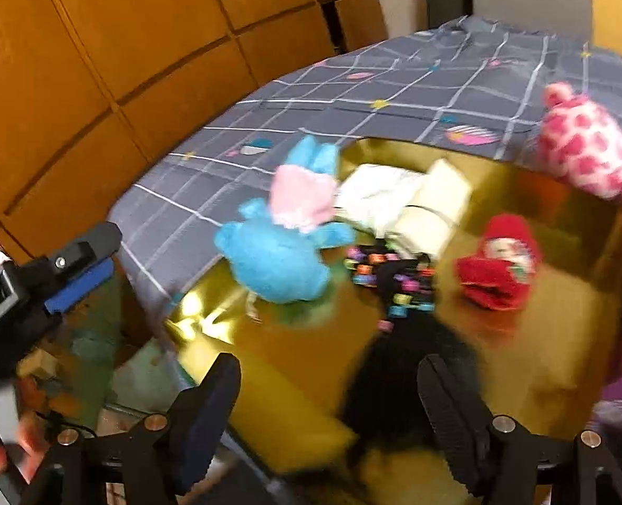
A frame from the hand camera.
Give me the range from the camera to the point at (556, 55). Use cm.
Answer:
44.4 centimetres.
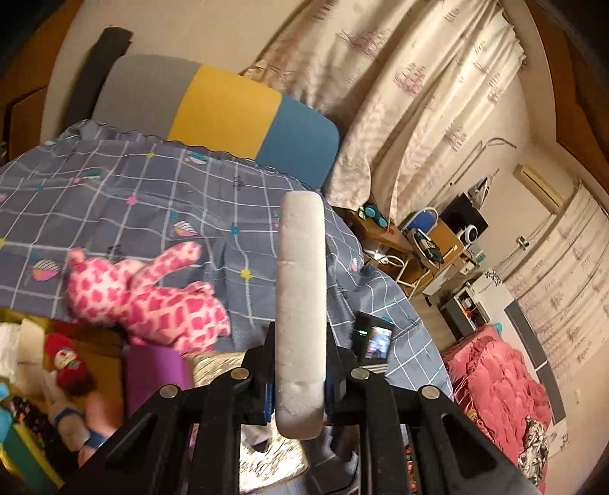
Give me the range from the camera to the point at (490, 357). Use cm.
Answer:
99.2 centimetres.
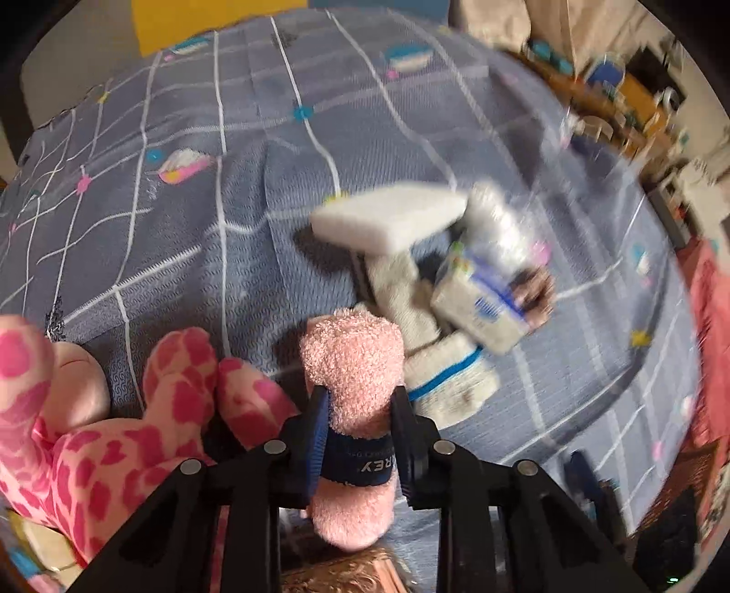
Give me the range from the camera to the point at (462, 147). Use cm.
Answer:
21.9 centimetres.
